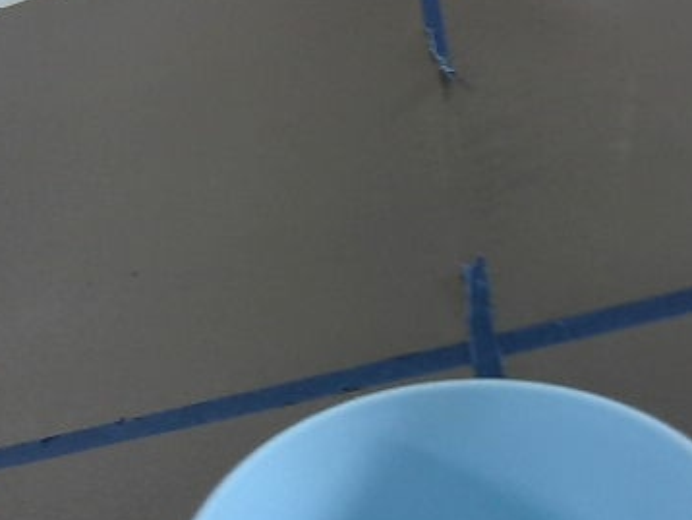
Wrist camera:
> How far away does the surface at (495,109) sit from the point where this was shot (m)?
0.361
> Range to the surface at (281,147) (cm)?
40.2
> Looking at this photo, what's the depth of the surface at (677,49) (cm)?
34.2
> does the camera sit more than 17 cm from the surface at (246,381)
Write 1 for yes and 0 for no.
1
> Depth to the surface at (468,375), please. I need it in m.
0.282
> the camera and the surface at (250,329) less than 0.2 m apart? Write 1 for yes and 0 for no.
0
